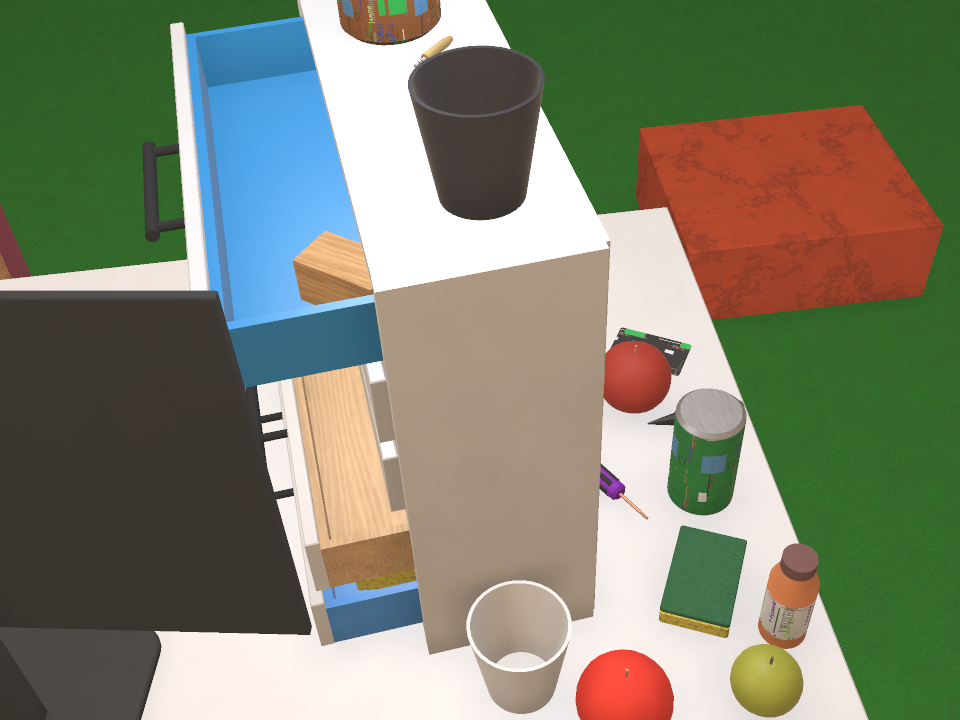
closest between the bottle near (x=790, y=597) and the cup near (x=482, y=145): cup
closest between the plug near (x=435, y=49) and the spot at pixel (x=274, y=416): plug near (x=435, y=49)
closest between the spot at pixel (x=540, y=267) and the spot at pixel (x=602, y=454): spot at pixel (x=540, y=267)
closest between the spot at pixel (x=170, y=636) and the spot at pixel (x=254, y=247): spot at pixel (x=254, y=247)
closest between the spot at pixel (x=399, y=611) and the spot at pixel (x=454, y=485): spot at pixel (x=454, y=485)
